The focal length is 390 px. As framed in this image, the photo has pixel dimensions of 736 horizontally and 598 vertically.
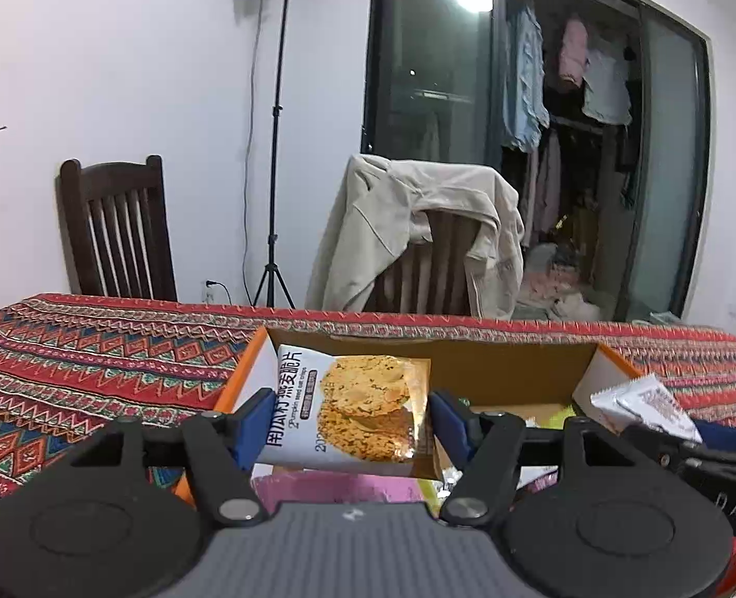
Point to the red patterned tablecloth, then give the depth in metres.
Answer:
(97, 355), 0.365 metres

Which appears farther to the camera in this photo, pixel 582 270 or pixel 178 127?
pixel 582 270

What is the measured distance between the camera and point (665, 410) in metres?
0.165

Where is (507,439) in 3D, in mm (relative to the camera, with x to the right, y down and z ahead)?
(35, 35, 88)

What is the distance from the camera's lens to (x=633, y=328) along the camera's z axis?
1.843ft

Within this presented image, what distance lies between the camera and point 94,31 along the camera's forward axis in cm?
51.7

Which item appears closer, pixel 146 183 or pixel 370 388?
pixel 370 388

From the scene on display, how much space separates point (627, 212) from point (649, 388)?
11.458 ft

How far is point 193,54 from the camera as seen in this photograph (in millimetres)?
996

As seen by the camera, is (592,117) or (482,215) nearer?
(482,215)

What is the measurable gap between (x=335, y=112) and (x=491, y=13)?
102.1 centimetres

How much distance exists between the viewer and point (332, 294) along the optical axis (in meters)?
1.050

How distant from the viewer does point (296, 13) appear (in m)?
1.370

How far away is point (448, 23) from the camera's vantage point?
160.3 centimetres

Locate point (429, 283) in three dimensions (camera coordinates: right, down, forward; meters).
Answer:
(0.180, -0.046, 1.123)

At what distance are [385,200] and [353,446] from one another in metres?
0.952

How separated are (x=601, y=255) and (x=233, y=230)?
3.377 m

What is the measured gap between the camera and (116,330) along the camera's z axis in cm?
43.0
